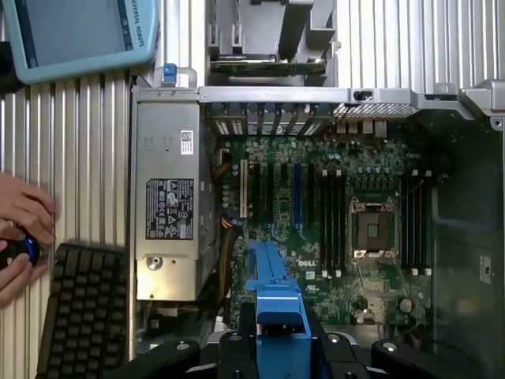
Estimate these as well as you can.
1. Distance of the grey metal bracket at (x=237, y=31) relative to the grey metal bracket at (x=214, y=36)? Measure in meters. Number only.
0.037
